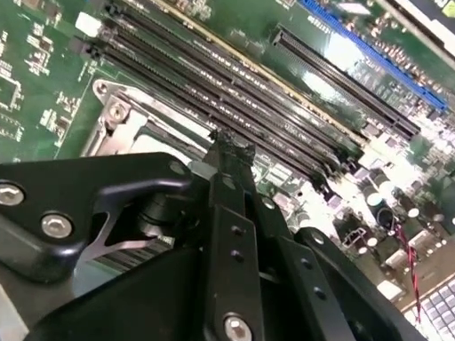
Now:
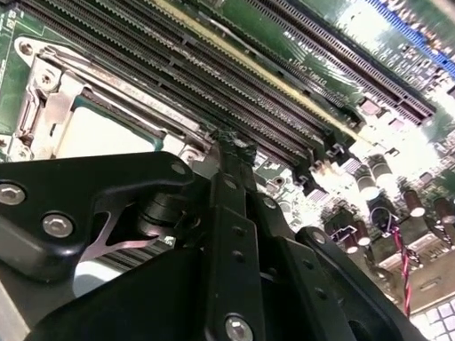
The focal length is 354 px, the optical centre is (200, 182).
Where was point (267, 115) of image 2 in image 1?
[293, 138]
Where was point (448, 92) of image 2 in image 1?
[427, 117]
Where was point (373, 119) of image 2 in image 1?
[373, 139]
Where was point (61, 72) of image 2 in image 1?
[130, 107]
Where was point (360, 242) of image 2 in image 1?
[369, 243]
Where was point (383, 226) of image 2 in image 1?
[388, 225]
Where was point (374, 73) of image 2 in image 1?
[374, 102]
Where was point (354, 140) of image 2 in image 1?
[361, 155]
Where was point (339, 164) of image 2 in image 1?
[352, 174]
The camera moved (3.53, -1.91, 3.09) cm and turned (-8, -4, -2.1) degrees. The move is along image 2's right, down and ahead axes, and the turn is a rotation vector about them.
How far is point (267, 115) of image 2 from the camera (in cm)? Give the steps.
Match in image 1: (293, 138)
Lens distortion: small
With the camera's turn undone = (293, 138) rotated by (8, 4, 2.1) degrees = (326, 89)
Disparity in x = 326 - 267 = 59 px
Pixels from centre = 326 - 200 = 126 px
Depth = (focal length · move right - pixels from centre · move ahead) / disparity = (354 · 3.53 - 126 · 3.09) / 59 = (1249.62 - 389.34) / 59 = 860.28 / 59 = 14.6 cm
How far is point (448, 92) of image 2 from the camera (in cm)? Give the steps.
Match in image 1: (427, 117)
Lens distortion: small
With the camera's turn undone = (427, 117) rotated by (8, 4, 2.1) degrees = (476, 69)
Disparity in x = 476 - 448 = 28 px
Pixels from centre = 476 - 200 = 276 px
Depth = (focal length · move right - pixels from centre · move ahead) / disparity = (354 · 3.53 - 276 · 3.09) / 28 = (1249.62 - 852.84) / 28 = 396.78 / 28 = 14.2 cm
